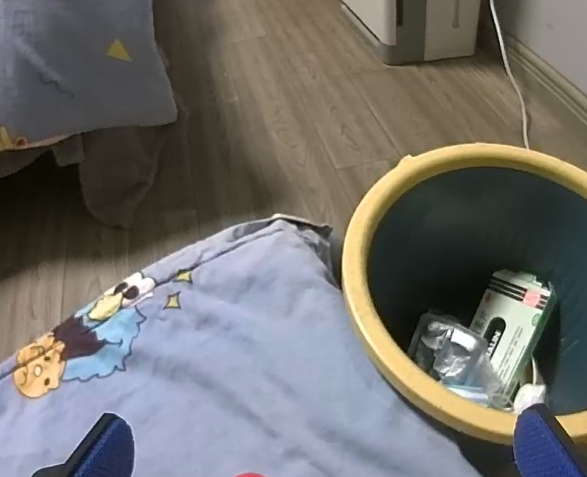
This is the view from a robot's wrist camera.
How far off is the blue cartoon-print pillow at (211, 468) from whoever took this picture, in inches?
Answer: 10.7 inches
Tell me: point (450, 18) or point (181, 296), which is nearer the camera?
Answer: Point (181, 296)
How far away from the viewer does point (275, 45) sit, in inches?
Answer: 45.0 inches
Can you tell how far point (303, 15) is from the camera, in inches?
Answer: 49.5 inches
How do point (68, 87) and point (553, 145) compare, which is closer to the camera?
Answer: Point (68, 87)
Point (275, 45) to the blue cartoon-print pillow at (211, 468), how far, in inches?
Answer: 42.5 inches
